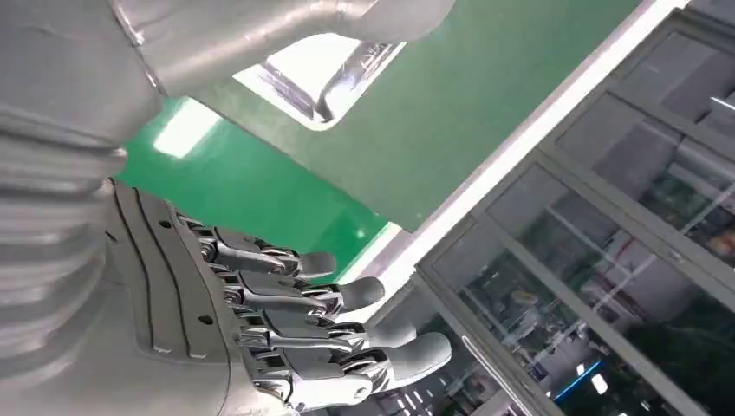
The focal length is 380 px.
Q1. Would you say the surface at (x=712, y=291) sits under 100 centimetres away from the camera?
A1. No

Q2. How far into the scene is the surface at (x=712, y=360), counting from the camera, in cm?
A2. Around 190.8 centimetres

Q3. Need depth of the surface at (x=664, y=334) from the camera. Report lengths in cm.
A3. Around 202.2 centimetres

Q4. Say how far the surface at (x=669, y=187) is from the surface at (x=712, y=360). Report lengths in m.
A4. Around 0.941 metres

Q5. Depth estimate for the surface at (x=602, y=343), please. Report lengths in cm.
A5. Around 213.6 centimetres

